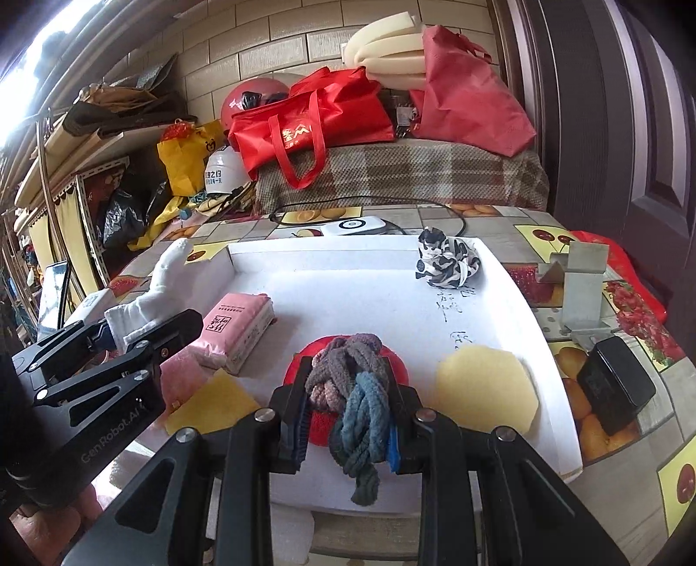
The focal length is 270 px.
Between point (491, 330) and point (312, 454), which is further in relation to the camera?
point (491, 330)

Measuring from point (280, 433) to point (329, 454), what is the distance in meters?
0.07

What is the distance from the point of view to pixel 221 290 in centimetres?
28.7

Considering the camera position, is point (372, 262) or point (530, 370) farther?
point (372, 262)

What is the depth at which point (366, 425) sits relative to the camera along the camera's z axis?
0.08 metres

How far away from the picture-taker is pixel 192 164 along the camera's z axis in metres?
0.68

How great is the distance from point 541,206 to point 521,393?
0.58 m

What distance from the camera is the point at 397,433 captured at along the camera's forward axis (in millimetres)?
71

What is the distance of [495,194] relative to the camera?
0.48 metres

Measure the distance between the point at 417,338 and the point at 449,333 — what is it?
0.089 feet

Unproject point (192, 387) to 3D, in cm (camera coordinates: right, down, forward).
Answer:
(-9.6, 5.8, 14.2)

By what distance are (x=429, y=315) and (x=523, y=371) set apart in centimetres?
10.0

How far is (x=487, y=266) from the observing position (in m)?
0.23

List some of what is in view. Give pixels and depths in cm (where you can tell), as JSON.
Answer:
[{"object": "grey stand", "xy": [580, 282]}, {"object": "red plush apple", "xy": [319, 429], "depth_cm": 12.0}, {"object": "black box", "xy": [616, 385]}, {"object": "braided grey-blue rope knot", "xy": [348, 383]}, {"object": "pale yellow sponge", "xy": [484, 387], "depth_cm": 12.7}, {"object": "tray", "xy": [348, 279], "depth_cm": 27.8}]

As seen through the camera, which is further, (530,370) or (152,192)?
(152,192)

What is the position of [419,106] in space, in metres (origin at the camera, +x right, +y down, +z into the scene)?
(0.191, -0.482, 0.541)

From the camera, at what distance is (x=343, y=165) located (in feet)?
1.83

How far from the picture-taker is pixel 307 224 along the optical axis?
0.46 metres
